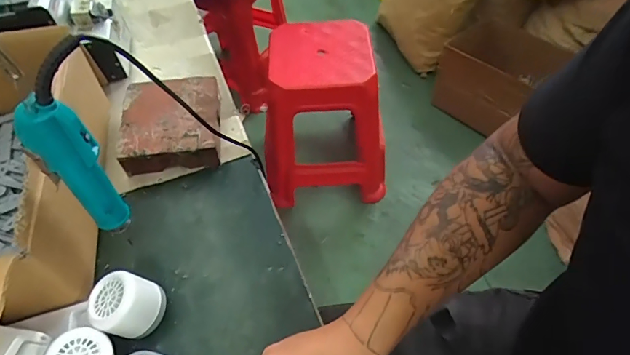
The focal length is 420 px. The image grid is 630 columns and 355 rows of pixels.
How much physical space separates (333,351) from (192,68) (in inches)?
22.11

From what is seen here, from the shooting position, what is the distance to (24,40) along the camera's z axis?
1.773 feet

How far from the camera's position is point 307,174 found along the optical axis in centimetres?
133.7

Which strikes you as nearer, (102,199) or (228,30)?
(102,199)

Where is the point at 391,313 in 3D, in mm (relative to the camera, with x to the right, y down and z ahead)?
(64, 114, 353)

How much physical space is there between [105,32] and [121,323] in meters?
0.458

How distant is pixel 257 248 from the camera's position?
51.3 centimetres

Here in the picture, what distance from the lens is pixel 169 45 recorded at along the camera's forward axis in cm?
76.0

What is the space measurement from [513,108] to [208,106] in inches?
47.66

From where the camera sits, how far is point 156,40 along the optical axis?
768 millimetres

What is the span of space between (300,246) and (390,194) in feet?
1.196

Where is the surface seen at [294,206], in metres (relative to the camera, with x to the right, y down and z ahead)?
(-0.069, 0.095, 1.399)

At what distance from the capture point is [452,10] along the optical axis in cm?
180.9

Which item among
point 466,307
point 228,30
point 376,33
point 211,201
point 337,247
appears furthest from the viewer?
point 376,33

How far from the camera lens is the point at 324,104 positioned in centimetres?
113.4

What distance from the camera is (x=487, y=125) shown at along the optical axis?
61.50 inches

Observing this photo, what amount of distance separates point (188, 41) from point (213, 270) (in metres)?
0.465

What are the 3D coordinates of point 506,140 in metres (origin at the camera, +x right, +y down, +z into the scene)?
(0.177, -0.034, 0.388)

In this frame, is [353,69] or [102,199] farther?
[353,69]

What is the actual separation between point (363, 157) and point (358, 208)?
0.176m

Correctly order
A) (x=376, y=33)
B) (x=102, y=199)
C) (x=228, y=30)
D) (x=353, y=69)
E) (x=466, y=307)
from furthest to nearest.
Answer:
1. (x=376, y=33)
2. (x=228, y=30)
3. (x=353, y=69)
4. (x=466, y=307)
5. (x=102, y=199)

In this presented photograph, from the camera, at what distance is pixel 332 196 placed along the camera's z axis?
1.401 meters

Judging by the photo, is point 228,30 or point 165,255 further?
point 228,30
